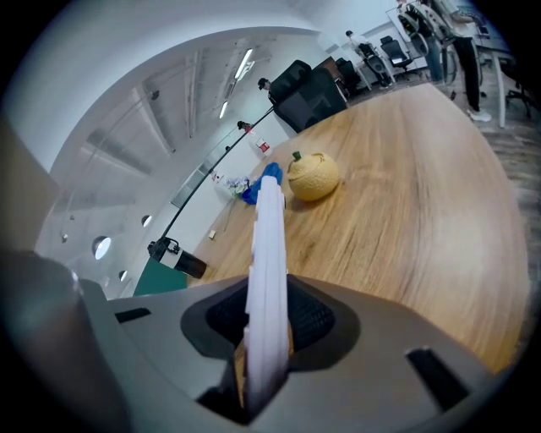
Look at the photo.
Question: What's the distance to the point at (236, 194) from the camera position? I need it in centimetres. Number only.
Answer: 59.4

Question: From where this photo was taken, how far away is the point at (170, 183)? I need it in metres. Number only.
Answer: 4.373

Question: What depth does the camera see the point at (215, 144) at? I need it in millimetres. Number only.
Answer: 5062

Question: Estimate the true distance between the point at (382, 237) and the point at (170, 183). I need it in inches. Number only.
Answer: 243.2

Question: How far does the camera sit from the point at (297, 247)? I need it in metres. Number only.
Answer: 0.198

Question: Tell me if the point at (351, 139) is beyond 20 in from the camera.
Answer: No.

